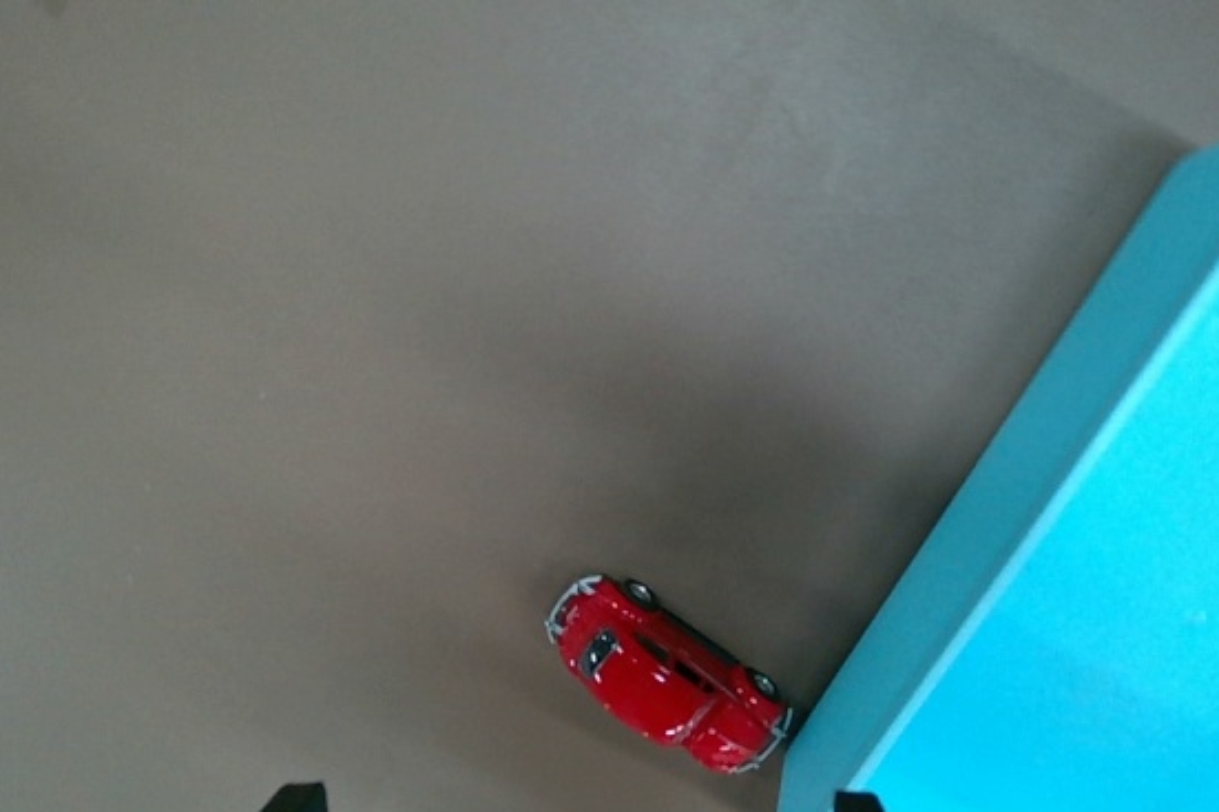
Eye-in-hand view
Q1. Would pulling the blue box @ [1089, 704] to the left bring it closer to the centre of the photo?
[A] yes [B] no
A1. A

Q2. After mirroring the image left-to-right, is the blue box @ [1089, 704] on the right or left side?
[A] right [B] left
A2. B

